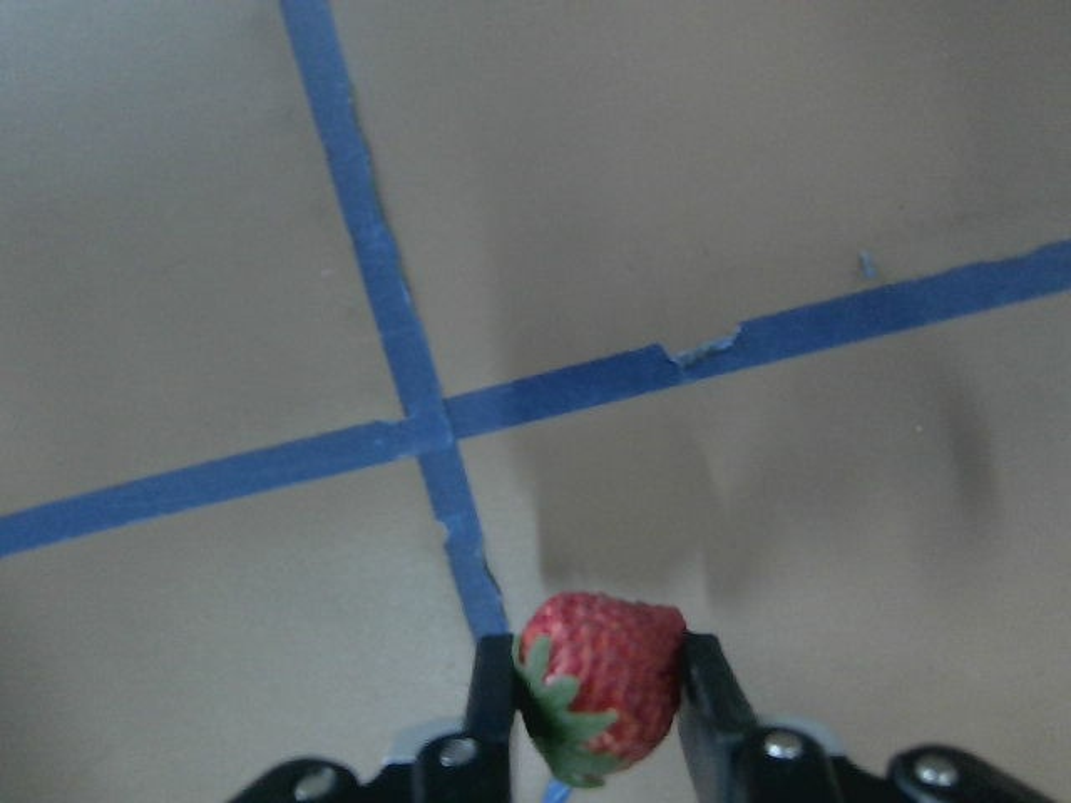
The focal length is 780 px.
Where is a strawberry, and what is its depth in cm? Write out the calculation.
Position in the image: (596, 656)
Endpoints: (524, 684), (679, 698)
Apparent size = √((679 − 524)² + (698 − 684)²) = 156 px
Real size ≈ 2.7 cm
Distance from the camera = focal length × real size ÷ apparent size = 780 × 2.7 ÷ 156 = 13.5 cm
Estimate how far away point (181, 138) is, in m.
0.168
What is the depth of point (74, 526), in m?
0.189
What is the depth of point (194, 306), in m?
0.175
